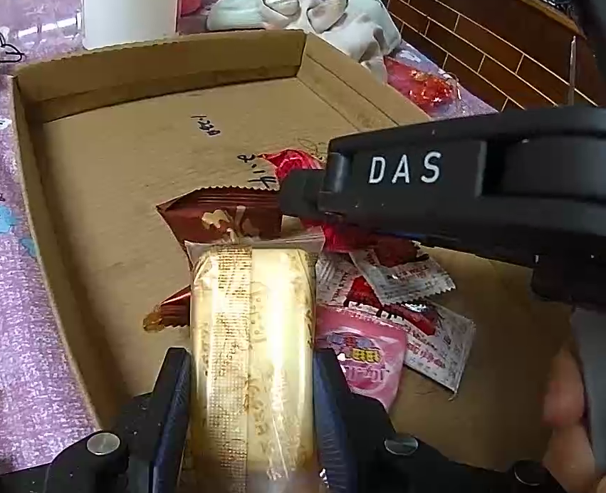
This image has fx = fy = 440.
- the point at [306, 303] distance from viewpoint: 12.4 centimetres
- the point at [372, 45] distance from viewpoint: 32.8 centimetres
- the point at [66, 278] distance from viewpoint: 15.2 centimetres
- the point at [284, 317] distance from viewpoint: 12.1 centimetres
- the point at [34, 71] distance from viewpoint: 19.5 centimetres
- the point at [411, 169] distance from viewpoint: 7.7 centimetres
